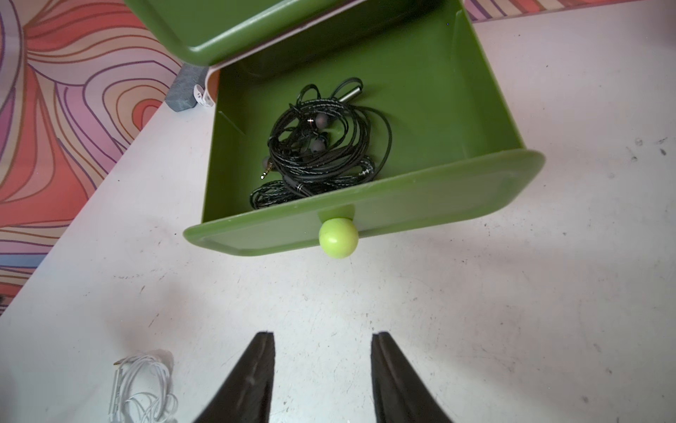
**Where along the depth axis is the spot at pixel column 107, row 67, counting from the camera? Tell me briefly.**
53.0 cm or so.

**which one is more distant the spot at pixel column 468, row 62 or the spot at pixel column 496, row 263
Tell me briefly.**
The spot at pixel column 496, row 263 is further away.

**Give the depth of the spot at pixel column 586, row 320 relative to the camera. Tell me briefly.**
Around 16.0 cm.

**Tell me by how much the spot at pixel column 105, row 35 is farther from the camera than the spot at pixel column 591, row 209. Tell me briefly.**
It's 33.3 cm farther away.

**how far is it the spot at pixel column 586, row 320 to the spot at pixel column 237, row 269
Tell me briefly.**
Around 31.0 cm.

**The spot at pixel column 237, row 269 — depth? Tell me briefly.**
Roughly 28.6 cm.

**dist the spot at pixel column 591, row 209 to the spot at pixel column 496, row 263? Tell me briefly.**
Around 8.1 cm, point to point.

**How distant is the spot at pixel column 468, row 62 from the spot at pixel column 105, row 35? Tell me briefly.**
I get 73.6 cm.

